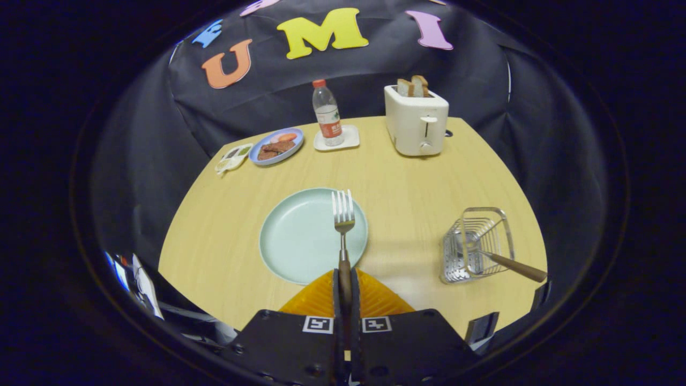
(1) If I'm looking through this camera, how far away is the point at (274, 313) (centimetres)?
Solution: 6.0 centimetres
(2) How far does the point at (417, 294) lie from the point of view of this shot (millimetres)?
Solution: 204 millimetres
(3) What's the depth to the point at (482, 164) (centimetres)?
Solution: 36.3 centimetres
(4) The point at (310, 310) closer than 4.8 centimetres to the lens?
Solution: no
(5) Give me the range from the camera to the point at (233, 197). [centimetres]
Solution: 42.4 centimetres
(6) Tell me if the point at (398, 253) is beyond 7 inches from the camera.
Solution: yes
